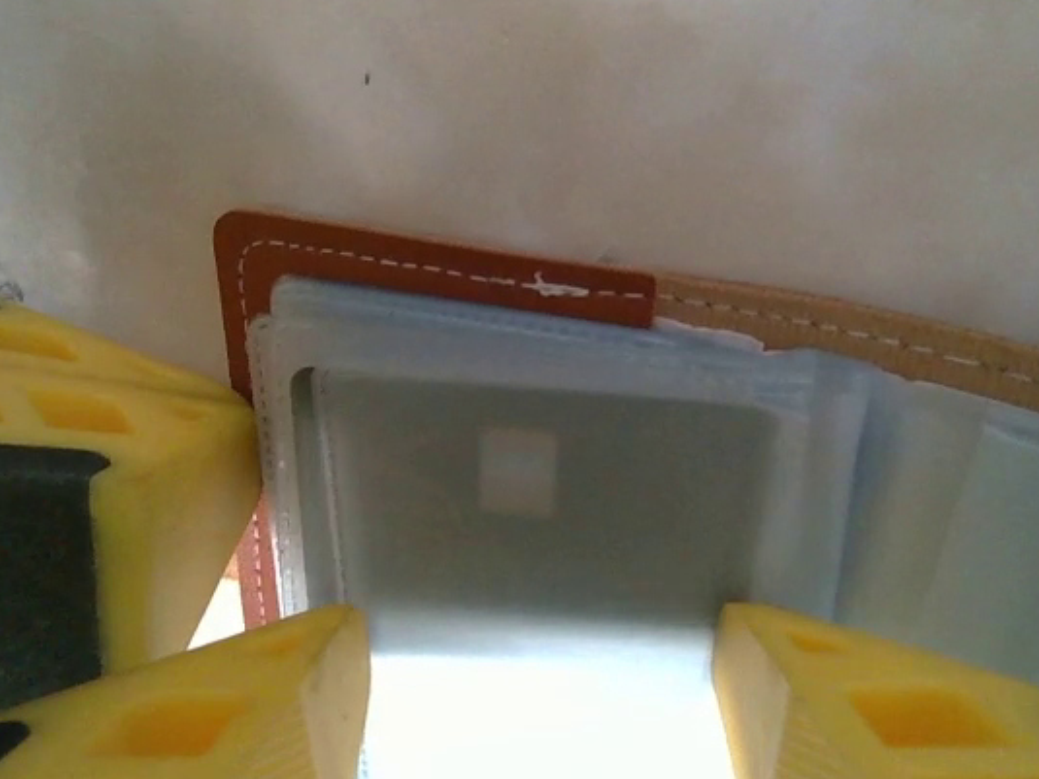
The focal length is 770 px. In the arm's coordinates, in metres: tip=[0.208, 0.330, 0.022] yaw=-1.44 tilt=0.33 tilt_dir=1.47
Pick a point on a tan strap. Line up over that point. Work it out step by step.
Tan strap: at (929, 346)
Where the gripper would land: (559, 608)
Offset right in the picture: about 0.037 m
Offset up in the picture: about 0.038 m
Picture right, in the arm's axes = (cos(yaw), sin(yaw)) = (cos(-1.44), sin(-1.44)) = (0.130, -0.991)
Picture up, in the arm's axes = (-sin(yaw), cos(yaw)) = (0.991, 0.130)
Move = offset right * picture right + offset up * picture up = 0.037 * (0.130, -0.991) + 0.038 * (0.991, 0.130) = (0.042, -0.032) m
Target = tip + move = (0.208, 0.330) + (0.042, -0.032) = (0.250, 0.298) m
Length of the move = sqrt(0.042^2 + (-0.032)^2) = 0.053 m
Lined up before the move (within 0.02 m)? 0.053 >= 0.02, so no
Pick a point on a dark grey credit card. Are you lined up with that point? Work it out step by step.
Dark grey credit card: at (540, 500)
Where the gripper would land: (559, 608)
Offset right in the picture: about -0.003 m
Offset up in the picture: about 0.016 m
Picture right, in the arm's axes = (cos(yaw), sin(yaw)) = (cos(-1.44), sin(-1.44)) = (0.130, -0.991)
Picture up, in the arm's axes = (-sin(yaw), cos(yaw)) = (0.991, 0.130)
Move = offset right * picture right + offset up * picture up = -0.003 * (0.130, -0.991) + 0.016 * (0.991, 0.130) = (0.015, 0.005) m
Target = tip + move = (0.208, 0.330) + (0.015, 0.005) = (0.223, 0.335) m
Length of the move = sqrt(0.015^2 + 0.005^2) = 0.016 m
Lined up (within 0.02 m)? 0.016 < 0.02, so yes
